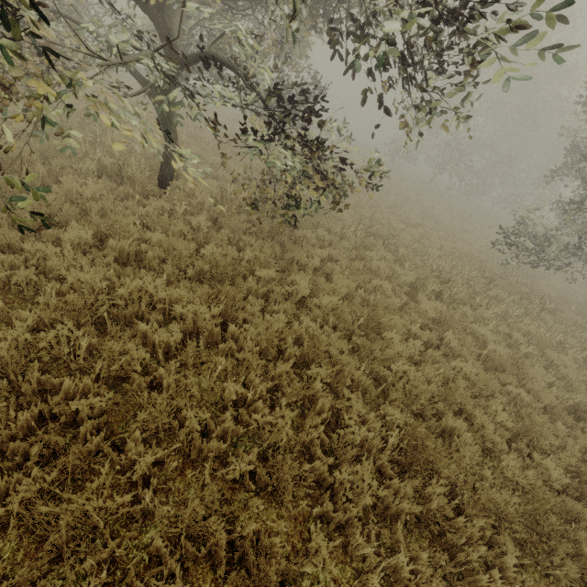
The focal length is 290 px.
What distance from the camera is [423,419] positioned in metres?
5.11

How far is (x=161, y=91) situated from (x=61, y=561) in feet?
27.7

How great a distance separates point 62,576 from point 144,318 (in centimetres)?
292

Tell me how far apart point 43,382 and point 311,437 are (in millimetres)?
3206

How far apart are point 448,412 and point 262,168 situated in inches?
220

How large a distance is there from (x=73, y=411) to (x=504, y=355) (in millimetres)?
8469

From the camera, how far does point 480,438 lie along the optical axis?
15.6 ft

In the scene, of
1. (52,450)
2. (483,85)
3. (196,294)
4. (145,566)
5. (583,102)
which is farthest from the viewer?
(483,85)

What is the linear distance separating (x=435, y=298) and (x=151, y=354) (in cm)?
815

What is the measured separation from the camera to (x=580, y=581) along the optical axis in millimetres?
3812

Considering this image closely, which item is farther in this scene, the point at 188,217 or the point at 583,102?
the point at 583,102

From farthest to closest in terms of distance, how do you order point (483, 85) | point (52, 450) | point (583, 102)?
point (483, 85) > point (583, 102) > point (52, 450)

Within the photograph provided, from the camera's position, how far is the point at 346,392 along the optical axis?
174 inches

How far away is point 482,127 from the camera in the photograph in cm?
2994

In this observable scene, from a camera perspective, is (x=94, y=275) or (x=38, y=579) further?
(x=94, y=275)

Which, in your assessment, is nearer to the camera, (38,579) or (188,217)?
(38,579)

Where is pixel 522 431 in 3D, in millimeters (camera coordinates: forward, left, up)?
(5367, -4185, -2524)

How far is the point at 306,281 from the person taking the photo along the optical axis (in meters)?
6.32

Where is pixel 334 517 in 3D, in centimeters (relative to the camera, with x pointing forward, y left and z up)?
(326, -45, -249)

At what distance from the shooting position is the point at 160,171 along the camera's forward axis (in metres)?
8.02

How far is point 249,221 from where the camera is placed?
8.77 meters

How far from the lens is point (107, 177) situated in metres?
7.89

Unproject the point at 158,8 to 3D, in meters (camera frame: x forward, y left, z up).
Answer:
(6.00, 2.76, 5.82)
